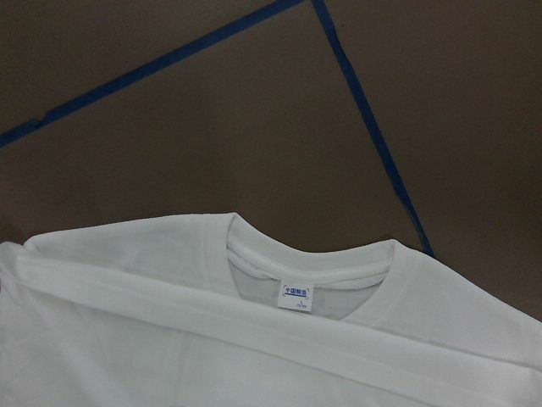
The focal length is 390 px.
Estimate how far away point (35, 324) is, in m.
0.342
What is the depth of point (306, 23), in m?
0.339
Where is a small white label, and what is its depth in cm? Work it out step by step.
Position in the image: (294, 294)
Edges: (278, 292), (312, 298)
Apparent span = √((312 − 278)² + (298 − 292)²) = 35 px
True span ≈ 3.1 cm
Distance from the camera = focal length × true span / apparent span = 390 × 3.1 / 35 = 34.5 cm
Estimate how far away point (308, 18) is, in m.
0.339
